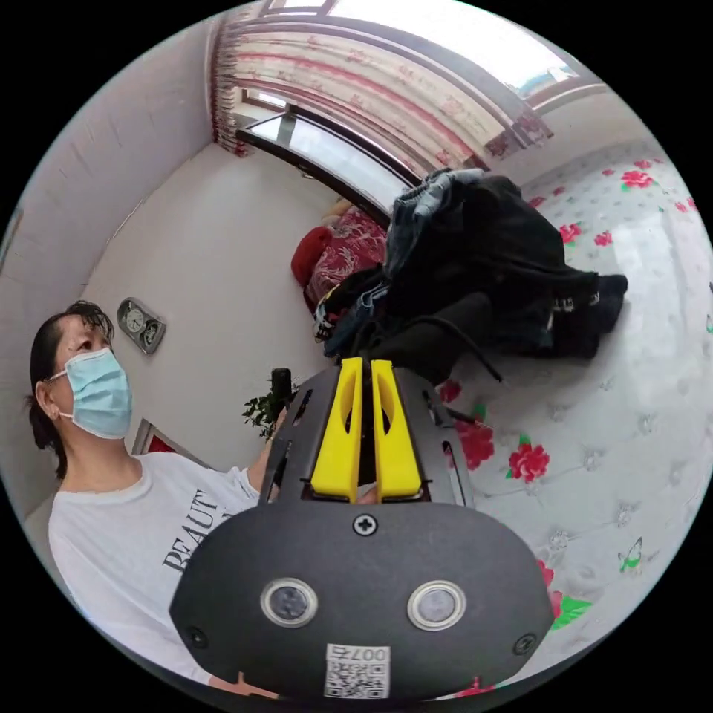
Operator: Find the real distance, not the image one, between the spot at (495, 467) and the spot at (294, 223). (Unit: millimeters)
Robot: 2024 mm.
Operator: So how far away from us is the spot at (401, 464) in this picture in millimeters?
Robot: 64 mm.
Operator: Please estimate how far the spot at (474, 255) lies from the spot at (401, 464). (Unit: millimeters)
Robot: 394 mm.
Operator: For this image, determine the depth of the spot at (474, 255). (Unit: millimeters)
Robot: 315 mm.
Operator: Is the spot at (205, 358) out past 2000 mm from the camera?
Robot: No.
